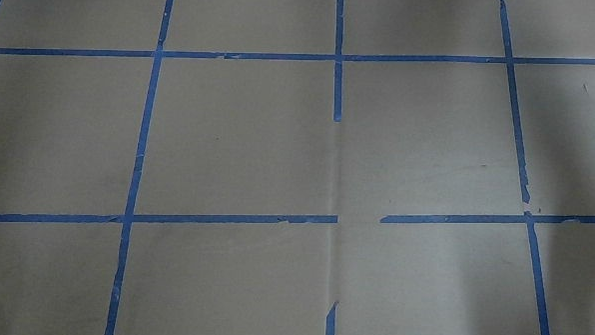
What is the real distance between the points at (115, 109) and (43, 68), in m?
0.125
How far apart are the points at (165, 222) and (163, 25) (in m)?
0.299
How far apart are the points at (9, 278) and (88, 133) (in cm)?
19.7
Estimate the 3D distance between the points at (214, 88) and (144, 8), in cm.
17.4
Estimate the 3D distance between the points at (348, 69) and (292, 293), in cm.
31.6
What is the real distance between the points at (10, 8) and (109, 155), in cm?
29.2
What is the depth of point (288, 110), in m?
0.932
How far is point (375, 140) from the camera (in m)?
0.906
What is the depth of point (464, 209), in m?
0.867
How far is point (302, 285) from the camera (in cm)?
81.0
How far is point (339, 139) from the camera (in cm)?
90.6
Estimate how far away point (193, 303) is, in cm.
79.6
